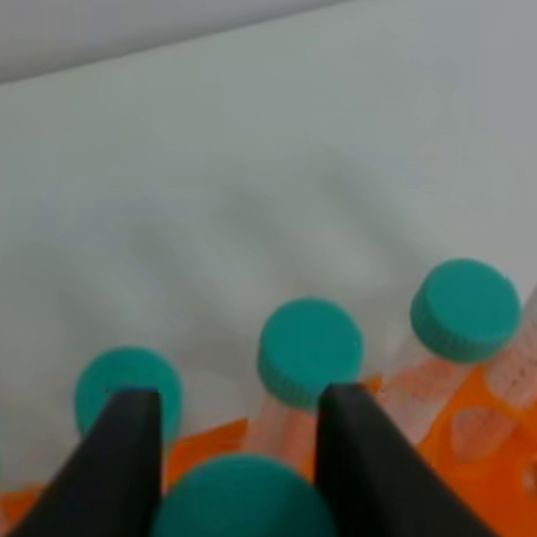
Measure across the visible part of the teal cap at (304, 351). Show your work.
True span ~ 2.1 cm
Endpoints: (263, 382), (351, 318)
Apparent span = sqrt((351 - 263)**2 + (382 - 318)**2) = 109 px
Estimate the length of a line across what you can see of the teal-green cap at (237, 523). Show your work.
True span ~ 1.9 cm
Endpoints: (154, 523), (332, 523)
Apparent span = 332 - 154 = 178 px
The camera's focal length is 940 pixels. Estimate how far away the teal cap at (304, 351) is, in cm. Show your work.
Distance = focal length * true span / apparent span = 940 * 2.1 / 109 = 18.1 cm
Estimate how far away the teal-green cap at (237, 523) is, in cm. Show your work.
Distance = focal length * true span / apparent span = 940 * 1.9 / 178 = 10.0 cm
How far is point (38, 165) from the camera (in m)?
0.332
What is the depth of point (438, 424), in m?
0.256
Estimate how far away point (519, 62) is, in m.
0.376
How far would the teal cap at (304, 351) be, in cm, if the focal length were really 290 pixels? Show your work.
Distance = focal length * true span / apparent span = 290 * 2.1 / 109 = 5.6 cm
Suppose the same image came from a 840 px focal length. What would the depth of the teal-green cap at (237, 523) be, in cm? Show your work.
Distance = focal length * true span / apparent span = 840 * 1.9 / 178 = 9.0 cm
